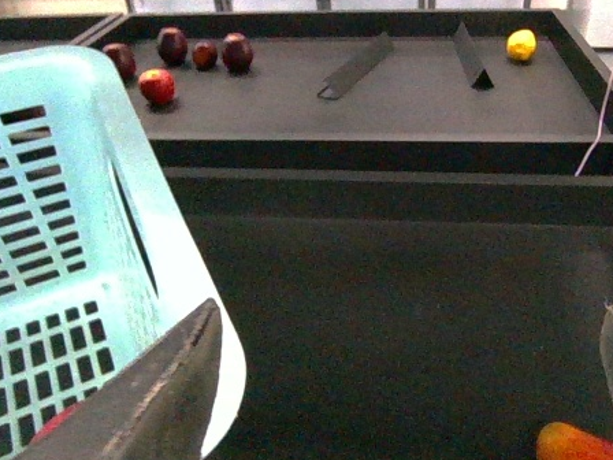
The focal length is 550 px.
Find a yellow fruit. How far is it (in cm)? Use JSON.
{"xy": [519, 44], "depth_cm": 126.2}
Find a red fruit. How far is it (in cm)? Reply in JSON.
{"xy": [156, 85], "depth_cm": 110.2}
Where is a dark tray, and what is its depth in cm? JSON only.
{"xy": [420, 303], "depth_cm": 66.4}
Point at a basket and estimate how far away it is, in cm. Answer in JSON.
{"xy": [23, 180], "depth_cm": 36.9}
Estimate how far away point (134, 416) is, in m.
0.068
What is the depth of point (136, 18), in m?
1.437
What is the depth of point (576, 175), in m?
0.824
